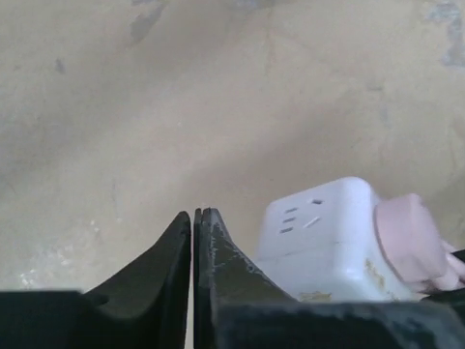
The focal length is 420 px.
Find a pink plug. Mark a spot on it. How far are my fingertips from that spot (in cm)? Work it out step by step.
Where the fingertips would meet: at (199, 215), depth ≈ 14.8 cm
Pink plug: at (430, 269), depth ≈ 16.5 cm
Ahead = object depth - fingertip depth = 16.5 - 14.8 = 1.7 cm
Right of the fingertips ≈ 9.1 cm
Down from the fingertips ≈ 2.5 cm
Distance = sqrt(ahead^2 + right^2 + down^2) = sqrt(1.7^2 + 9.1^2 + 2.5^2) = 9.6 cm
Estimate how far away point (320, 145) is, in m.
0.300
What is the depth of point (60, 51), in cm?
28.6
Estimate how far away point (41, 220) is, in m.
0.271
